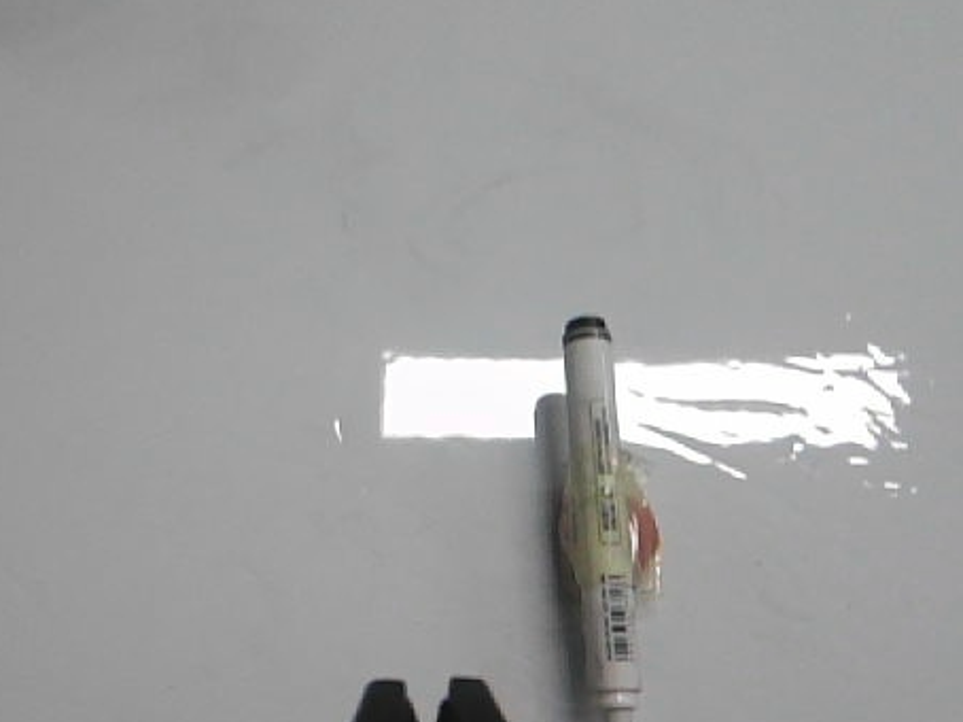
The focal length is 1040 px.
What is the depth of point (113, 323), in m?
0.338
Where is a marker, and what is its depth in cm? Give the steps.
Position in the image: (607, 525)
Edges: (571, 562), (658, 545)
Apparent size = sqrt((658 - 571)^2 + (562 - 545)^2) = 89 px
Actual size ≈ 2.7 cm
Depth = focal length * actual size / apparent size = 1040 * 2.7 / 89 = 31.6 cm
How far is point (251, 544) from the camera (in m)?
0.314
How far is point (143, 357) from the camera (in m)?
0.334
